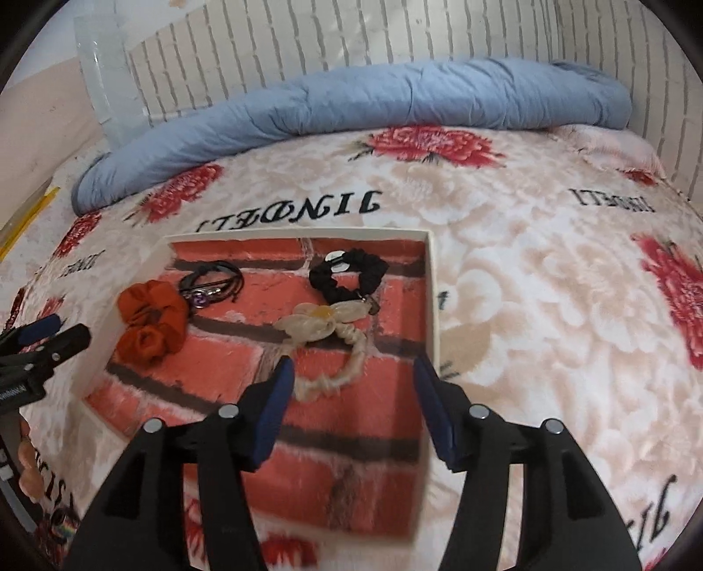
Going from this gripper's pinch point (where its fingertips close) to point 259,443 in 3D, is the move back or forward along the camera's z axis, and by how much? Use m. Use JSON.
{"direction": "back", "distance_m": 0.061}

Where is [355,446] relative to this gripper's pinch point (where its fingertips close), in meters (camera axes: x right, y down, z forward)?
(0.001, 0.064, 0.022)

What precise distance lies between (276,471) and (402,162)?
0.427 m

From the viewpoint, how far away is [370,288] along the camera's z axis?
22.3cm

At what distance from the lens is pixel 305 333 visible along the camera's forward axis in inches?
7.24

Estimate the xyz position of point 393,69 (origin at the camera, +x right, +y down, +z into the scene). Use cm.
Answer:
(11.1, -59.3, 55.1)

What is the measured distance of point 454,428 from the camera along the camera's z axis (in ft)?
0.234

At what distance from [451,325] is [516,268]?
0.092 meters

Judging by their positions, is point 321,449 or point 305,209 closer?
point 321,449

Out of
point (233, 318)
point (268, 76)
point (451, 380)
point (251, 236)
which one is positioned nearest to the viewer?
point (451, 380)

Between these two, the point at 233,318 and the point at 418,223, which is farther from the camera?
the point at 418,223

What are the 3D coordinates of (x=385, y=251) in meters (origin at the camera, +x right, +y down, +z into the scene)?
(0.032, -0.035, 0.256)

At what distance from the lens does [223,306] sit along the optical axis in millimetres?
244

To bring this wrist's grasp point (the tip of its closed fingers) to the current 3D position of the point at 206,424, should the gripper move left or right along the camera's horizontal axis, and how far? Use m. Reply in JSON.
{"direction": "left", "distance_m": 0.046}

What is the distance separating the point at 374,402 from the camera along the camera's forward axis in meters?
0.171

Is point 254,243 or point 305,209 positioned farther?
point 305,209

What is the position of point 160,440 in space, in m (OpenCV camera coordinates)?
(-0.057, 0.045, 0.055)

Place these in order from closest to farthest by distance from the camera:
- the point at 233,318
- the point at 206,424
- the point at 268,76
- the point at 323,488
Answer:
the point at 206,424, the point at 323,488, the point at 233,318, the point at 268,76

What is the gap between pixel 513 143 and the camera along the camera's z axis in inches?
18.17

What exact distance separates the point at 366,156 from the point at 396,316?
13.54 inches

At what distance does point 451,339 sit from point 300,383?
116 mm

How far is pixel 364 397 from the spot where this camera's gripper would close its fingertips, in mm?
59

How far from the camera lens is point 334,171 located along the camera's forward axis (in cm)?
40.2

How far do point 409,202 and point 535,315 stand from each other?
0.670 feet

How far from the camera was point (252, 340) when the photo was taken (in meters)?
0.215

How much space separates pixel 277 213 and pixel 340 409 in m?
0.265

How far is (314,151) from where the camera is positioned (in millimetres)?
502
